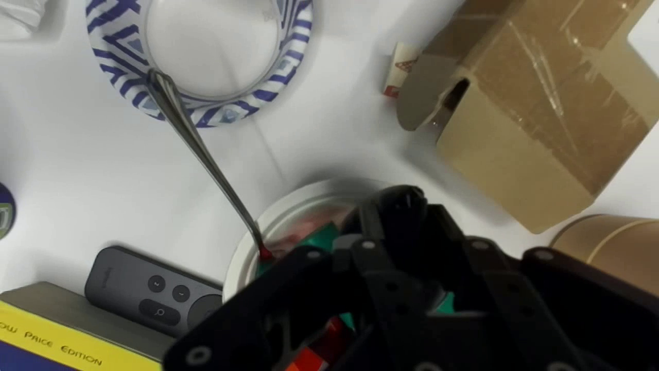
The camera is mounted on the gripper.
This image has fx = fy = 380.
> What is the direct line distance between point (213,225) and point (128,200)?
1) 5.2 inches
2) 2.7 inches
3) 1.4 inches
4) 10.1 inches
2
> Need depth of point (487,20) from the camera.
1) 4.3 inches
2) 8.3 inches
2
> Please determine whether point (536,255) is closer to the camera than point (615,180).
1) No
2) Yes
2
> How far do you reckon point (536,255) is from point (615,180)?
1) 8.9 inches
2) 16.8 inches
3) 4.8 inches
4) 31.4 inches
1
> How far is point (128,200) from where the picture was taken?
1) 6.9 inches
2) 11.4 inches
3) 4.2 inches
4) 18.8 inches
2
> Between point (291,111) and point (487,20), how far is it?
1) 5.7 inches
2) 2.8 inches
1
